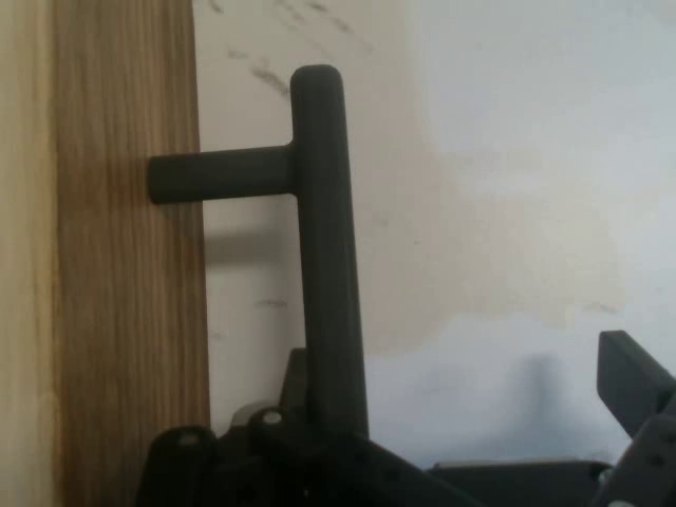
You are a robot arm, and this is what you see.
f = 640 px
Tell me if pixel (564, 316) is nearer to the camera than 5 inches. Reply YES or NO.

NO

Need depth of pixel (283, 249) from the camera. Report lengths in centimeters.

That's 24.2 centimeters.

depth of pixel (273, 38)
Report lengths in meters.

Roughly 0.256 meters from the viewpoint.

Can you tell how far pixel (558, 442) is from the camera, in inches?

The depth is 8.8 inches.

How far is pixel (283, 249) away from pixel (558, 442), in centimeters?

Looks like 11.9 centimeters.

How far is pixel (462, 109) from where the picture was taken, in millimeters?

Around 245 millimeters.

